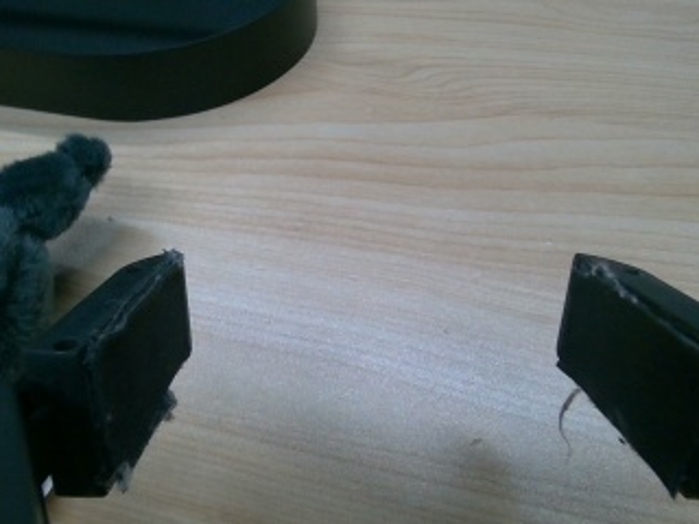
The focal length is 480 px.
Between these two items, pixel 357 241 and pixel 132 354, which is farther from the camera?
pixel 357 241

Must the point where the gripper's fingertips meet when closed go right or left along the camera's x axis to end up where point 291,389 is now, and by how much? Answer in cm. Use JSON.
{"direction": "left", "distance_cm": 2.1}

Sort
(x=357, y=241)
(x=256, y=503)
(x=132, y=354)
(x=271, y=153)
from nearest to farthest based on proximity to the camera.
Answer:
(x=132, y=354) → (x=256, y=503) → (x=357, y=241) → (x=271, y=153)

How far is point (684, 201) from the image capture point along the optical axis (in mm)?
171

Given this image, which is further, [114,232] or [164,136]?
[164,136]

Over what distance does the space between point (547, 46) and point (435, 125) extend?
0.08 m

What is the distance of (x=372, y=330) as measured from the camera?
140mm

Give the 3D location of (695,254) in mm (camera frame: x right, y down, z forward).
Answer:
(113, -3, 157)

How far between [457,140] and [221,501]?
149 mm

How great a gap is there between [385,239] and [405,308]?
0.089ft

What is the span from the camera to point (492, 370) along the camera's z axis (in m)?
0.13

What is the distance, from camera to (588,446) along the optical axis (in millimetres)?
122

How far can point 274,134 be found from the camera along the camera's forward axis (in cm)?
19.0

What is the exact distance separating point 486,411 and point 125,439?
0.299 feet

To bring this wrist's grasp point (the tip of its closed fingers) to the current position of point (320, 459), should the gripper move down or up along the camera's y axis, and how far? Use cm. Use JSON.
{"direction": "down", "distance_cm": 4.3}

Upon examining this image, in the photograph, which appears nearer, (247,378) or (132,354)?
(132,354)

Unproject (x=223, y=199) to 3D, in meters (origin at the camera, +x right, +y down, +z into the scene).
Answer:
(-0.045, -0.022, 0.170)

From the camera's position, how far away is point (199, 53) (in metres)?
0.18

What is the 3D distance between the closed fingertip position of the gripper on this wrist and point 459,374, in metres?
0.04

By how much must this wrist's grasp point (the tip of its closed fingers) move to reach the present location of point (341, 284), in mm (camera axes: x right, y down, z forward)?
(-8, 1, 36)

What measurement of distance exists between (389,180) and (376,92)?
5.3cm

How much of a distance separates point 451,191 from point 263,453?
10.9 cm

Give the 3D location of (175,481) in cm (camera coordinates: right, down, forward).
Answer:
(-4.3, 5.4, 11.5)

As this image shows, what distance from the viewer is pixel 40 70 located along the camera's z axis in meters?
0.18

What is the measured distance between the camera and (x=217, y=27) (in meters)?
0.23

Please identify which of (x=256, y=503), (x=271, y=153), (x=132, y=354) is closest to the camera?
(x=132, y=354)

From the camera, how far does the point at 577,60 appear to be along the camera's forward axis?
22.1 cm
